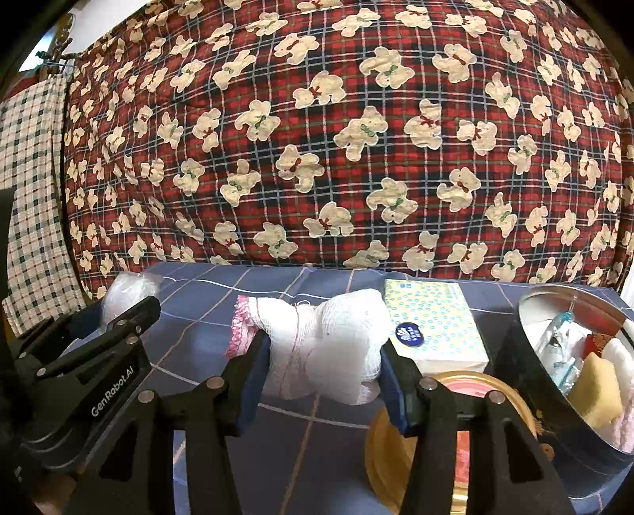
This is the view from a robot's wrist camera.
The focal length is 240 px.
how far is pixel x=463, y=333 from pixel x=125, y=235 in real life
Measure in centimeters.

75 cm

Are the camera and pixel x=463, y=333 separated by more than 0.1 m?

Yes

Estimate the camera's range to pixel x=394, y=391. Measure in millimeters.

76 mm

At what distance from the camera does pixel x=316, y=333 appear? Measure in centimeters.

11 cm

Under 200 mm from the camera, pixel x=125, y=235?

No

